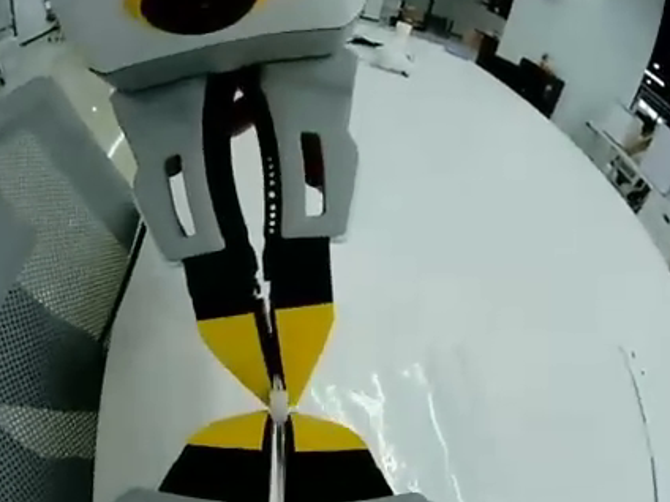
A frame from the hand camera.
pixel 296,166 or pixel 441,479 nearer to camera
Looking at pixel 296,166 and pixel 441,479, what sits nearer the lens is pixel 296,166.

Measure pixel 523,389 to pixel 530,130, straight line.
The estimated distance from pixel 530,130 to pixel 523,389 is 81.6cm.

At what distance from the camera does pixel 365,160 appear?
From the lens, pixel 365,160 is about 41.4cm away.

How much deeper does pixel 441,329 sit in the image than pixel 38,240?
Behind pixel 38,240, at a greater camera distance, sits pixel 441,329, by 9.2cm.

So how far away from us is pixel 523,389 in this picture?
Pixel 523,389 has a depth from the camera of 24.7cm.

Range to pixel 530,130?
The distance between the camera and pixel 530,130 comes out to 79.4cm.

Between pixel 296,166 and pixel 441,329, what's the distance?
distance from pixel 296,166 to pixel 441,329 is roughly 21.7cm

